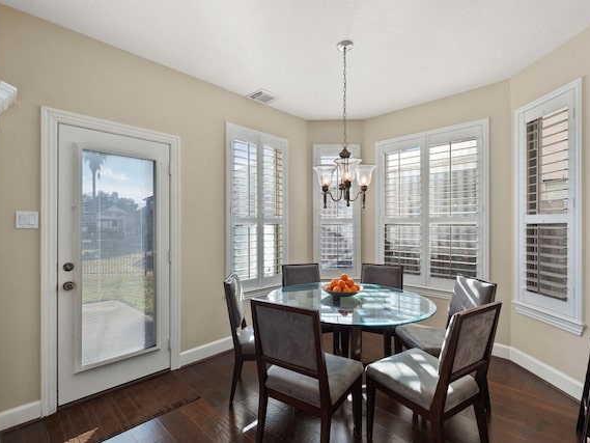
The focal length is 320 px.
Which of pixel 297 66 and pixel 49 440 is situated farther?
pixel 297 66

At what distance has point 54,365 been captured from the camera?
7.42ft

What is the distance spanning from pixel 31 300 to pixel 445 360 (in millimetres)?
2682

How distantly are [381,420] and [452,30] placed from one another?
113 inches

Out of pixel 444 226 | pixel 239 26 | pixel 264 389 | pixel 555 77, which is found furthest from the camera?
pixel 444 226

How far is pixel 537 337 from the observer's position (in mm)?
2949

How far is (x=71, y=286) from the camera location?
7.69 feet

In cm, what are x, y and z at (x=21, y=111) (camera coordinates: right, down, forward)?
(-189, -76, 214)

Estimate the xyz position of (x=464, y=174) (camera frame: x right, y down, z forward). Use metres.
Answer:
(1.87, -0.52, 3.57)

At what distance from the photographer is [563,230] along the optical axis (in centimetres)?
268

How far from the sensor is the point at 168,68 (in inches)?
116

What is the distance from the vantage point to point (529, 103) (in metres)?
3.02

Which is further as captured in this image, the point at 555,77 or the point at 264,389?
the point at 555,77

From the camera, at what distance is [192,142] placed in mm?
3130

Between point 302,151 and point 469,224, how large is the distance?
2238 mm

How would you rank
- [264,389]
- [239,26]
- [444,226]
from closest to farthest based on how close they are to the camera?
[264,389]
[239,26]
[444,226]

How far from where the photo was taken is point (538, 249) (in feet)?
9.60

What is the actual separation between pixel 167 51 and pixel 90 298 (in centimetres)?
212

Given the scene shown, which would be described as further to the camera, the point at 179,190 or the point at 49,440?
the point at 179,190

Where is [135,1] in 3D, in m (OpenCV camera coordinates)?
(-1.05, -1.44, 2.06)

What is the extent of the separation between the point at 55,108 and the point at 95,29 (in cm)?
67

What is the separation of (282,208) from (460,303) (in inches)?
89.2

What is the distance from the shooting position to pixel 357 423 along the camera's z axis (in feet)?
6.63
